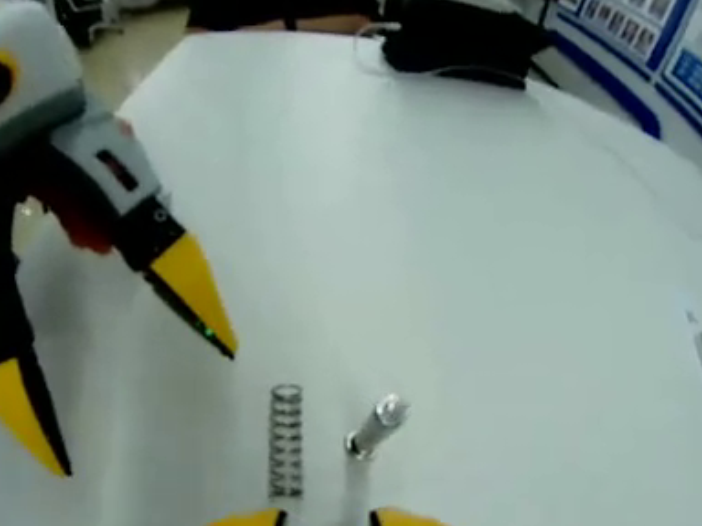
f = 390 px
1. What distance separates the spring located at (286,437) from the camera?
160 millimeters.
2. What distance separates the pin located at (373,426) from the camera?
127 millimeters.
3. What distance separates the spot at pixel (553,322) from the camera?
236 millimeters.
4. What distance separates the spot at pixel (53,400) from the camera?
150 millimeters.
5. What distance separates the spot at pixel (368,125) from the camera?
350 millimeters.
